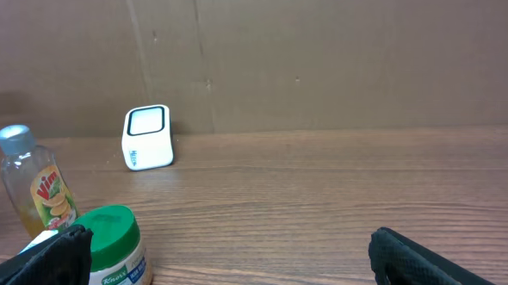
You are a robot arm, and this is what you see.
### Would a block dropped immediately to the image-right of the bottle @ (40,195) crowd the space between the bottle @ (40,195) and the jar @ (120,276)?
yes

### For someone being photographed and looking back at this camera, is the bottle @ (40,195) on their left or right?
right

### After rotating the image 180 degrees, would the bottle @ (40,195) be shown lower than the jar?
yes

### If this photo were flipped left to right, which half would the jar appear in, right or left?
right

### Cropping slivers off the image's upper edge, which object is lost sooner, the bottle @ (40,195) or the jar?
the bottle

